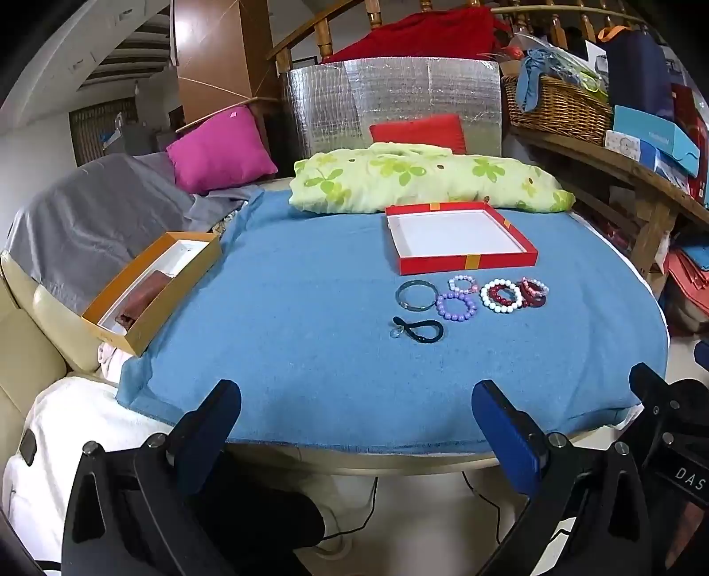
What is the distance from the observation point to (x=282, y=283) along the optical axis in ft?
1.58

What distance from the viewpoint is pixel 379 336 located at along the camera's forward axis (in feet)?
1.18

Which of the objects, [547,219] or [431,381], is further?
[547,219]

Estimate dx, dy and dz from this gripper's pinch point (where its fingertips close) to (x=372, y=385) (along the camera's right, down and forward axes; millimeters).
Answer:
(22, 66, 194)

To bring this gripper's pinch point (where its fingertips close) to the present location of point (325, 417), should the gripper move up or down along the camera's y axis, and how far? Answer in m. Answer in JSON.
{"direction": "down", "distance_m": 0.105}

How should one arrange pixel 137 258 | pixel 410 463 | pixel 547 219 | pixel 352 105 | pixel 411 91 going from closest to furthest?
pixel 410 463, pixel 137 258, pixel 547 219, pixel 411 91, pixel 352 105

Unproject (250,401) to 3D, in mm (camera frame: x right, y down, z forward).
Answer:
(-139, 130, 328)

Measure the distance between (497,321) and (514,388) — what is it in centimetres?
10.0

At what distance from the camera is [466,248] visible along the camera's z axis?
483mm

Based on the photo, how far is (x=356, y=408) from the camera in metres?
0.32

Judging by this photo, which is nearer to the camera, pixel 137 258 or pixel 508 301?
pixel 508 301

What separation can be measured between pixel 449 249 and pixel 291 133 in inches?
42.20

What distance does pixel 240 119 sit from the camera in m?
0.82

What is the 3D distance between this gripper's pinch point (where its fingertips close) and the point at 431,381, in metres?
0.21

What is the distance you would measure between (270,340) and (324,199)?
1.445 ft

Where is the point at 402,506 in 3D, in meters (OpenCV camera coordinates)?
(0.109, 0.462, 0.488)

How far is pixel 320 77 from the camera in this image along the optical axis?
91.4 cm

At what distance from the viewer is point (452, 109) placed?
948 mm

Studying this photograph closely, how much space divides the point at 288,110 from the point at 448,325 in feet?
4.11

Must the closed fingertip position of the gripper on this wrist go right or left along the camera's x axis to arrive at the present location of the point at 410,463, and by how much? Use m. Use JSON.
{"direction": "right", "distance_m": 0.065}

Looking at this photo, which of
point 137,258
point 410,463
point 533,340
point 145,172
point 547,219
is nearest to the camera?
point 410,463

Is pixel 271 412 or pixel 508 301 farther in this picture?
pixel 508 301

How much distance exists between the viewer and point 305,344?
371mm

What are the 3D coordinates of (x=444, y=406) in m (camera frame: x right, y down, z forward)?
(0.108, 0.122, 0.298)

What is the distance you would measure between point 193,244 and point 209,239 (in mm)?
58

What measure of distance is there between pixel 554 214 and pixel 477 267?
1.538ft

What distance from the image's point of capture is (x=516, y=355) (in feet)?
1.00
